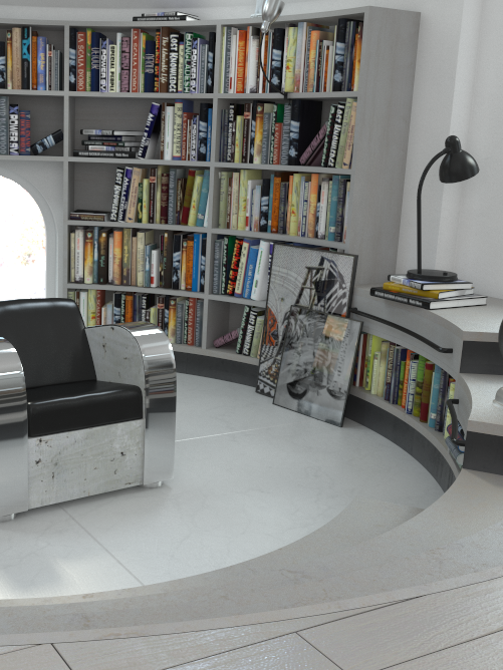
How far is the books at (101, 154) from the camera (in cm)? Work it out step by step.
Edges: (73, 154), (136, 154)
Real size ≈ 38.4 cm
Size in pixels = 136 − 73 = 63 px
Focal length ≈ 890 px
Distance = focal length × real size / size in pixels = 890 × 38.4 / 63 = 542.5 cm
